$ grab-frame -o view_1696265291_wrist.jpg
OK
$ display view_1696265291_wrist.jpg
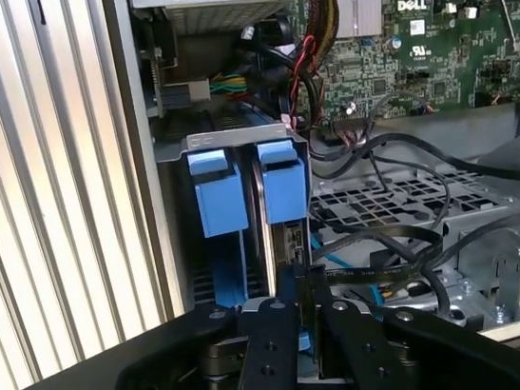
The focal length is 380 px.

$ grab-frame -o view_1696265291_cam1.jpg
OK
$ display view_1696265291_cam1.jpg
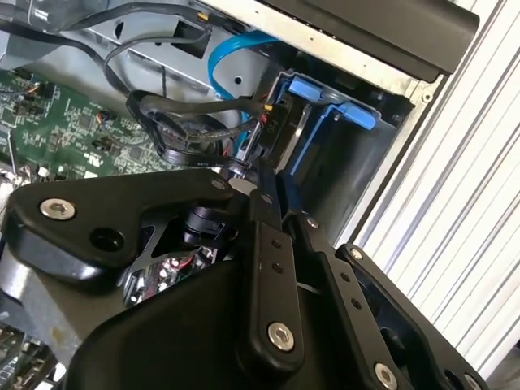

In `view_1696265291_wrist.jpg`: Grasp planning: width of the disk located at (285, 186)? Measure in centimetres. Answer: roughly 2.1 centimeters
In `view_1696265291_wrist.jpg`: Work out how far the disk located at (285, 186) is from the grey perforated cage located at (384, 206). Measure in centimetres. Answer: My estimate is 15.3 centimeters.
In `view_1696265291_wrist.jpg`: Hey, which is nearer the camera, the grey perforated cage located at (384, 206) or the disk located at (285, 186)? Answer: Should be the disk.
